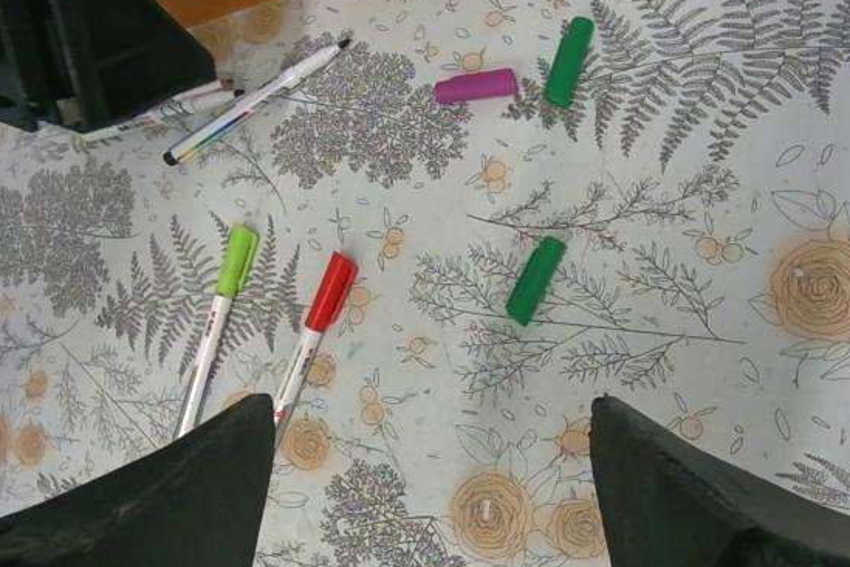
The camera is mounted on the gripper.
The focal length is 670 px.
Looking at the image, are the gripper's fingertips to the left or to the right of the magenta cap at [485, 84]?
left
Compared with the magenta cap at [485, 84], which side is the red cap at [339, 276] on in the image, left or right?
left
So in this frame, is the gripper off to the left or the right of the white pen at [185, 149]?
right
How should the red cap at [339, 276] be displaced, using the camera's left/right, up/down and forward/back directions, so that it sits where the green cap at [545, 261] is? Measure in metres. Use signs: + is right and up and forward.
0.099, 0.004, -0.041
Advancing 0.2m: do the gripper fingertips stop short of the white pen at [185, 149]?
yep
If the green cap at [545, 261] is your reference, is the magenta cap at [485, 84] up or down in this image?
up
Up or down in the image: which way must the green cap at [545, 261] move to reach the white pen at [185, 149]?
up
